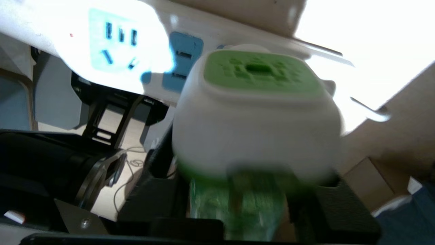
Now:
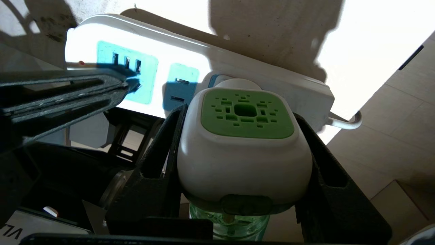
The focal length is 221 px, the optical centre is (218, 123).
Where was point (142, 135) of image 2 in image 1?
[120, 115]
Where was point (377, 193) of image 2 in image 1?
[351, 169]
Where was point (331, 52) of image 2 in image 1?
[371, 36]
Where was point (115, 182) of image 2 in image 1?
[93, 174]
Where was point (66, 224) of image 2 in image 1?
[36, 230]
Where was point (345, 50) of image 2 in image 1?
[389, 34]
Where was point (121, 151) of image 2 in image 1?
[97, 133]
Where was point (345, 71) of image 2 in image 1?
[383, 61]
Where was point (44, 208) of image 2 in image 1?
[5, 213]
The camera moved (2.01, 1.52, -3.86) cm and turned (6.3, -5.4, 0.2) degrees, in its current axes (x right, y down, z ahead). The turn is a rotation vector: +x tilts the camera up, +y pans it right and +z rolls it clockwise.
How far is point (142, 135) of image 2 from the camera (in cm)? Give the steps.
In image 1: (120, 115)
Lens distortion: small
Corrected for the turn = (120, 115) rotated by (-6.3, 5.4, -0.2) degrees = (144, 139)
Shift in y = 139 - 135 = 4 px, too small to triangulate
Estimated depth ≈ 86.8 cm
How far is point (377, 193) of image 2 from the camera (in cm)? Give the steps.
In image 1: (351, 169)
Lens distortion: small
Corrected for the turn = (351, 169) rotated by (-6.3, 5.4, -0.2) degrees = (386, 199)
Shift in x = 386 - 377 = 9 px, too small to triangulate
Estimated depth ≈ 124.6 cm
